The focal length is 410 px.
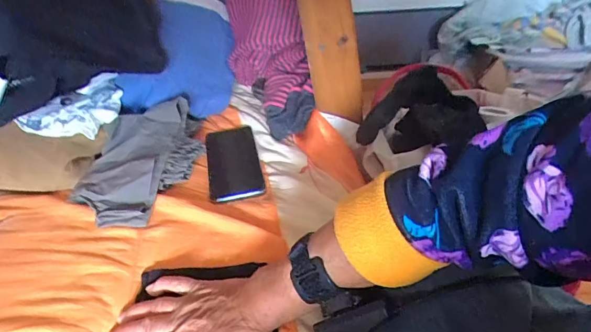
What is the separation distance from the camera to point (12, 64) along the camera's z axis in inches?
18.95

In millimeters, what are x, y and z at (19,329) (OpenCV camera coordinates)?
(-274, 162, 405)

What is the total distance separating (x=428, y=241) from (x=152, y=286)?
0.951 ft

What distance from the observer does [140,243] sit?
488mm

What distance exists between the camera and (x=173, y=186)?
0.555 meters

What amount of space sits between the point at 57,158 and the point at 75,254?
172mm

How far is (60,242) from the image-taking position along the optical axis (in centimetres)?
49.6

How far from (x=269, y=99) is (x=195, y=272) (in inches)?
12.34

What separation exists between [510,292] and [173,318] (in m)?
0.304

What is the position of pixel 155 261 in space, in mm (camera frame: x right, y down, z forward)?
(-162, 110, 474)

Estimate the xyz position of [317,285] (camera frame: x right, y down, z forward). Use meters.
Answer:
(0.019, 0.102, 0.349)

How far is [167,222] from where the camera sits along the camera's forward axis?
0.510 metres

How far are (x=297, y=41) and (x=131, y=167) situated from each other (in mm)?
325

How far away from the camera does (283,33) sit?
0.655 metres

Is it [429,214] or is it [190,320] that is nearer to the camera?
[429,214]

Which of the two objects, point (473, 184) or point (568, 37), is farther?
point (568, 37)

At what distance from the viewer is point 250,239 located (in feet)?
1.566

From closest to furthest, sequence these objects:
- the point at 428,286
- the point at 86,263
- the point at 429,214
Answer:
1. the point at 429,214
2. the point at 428,286
3. the point at 86,263

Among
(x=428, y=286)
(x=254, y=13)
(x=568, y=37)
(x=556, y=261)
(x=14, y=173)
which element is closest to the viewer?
(x=556, y=261)

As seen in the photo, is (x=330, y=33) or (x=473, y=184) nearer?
(x=473, y=184)

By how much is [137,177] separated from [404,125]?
400 mm

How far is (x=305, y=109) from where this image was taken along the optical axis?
0.599 meters

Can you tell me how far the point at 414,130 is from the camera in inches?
25.31
